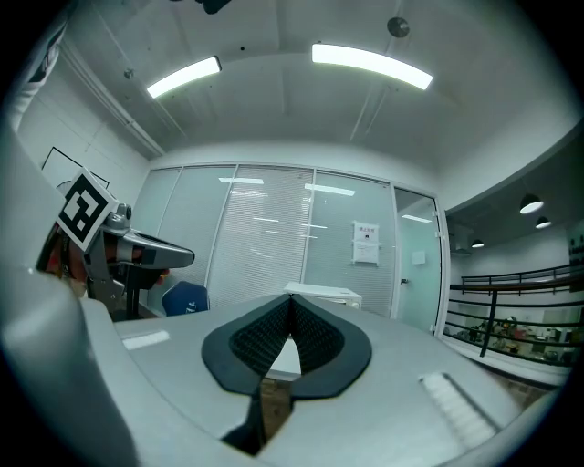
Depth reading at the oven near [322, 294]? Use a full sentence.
The range from the camera to the oven near [322, 294] is 0.64 m.
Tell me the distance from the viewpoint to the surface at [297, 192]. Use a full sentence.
Relative to the camera, the surface at [297, 192] sits at a depth of 1.63 m.
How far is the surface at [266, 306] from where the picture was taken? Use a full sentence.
In camera coordinates, the surface at [266, 306] has a depth of 0.09 m.
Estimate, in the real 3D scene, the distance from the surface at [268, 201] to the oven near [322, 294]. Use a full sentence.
The straight-line distance between the surface at [268, 201] and the oven near [322, 294] is 1.26 m.
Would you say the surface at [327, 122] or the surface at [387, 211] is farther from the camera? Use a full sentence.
Comparing the surface at [387, 211] and the surface at [327, 122], the more distant object is the surface at [327, 122].
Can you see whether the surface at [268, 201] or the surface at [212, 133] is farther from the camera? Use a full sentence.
Comparing the surface at [212, 133] and the surface at [268, 201], the more distant object is the surface at [212, 133].
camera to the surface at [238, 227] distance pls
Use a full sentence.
As far as I can tell, the surface at [238, 227] is 1.55 m from the camera.
